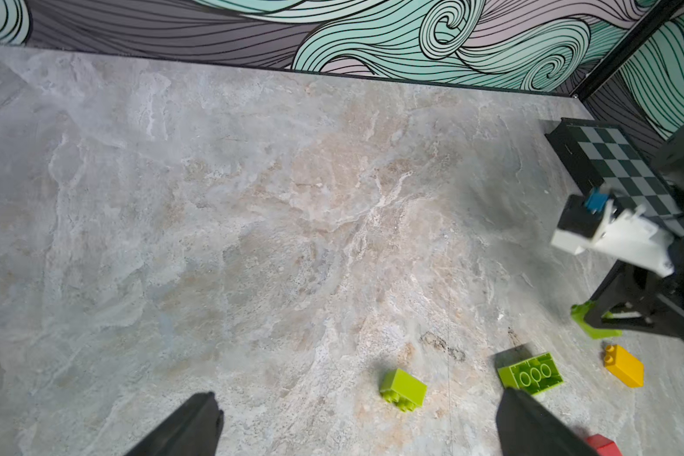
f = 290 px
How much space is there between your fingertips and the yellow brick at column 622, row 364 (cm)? About 44.6 cm from the yellow brick at column 622, row 364.
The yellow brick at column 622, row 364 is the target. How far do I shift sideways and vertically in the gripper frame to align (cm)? You'd move 33.6 cm right and 21.3 cm down.
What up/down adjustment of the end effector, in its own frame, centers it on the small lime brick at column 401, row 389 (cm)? It's 14.8 cm down in the gripper's frame.
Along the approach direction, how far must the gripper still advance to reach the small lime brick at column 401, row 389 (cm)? 11.7 cm in the pointing direction.
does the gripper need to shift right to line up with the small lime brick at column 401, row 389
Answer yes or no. Yes
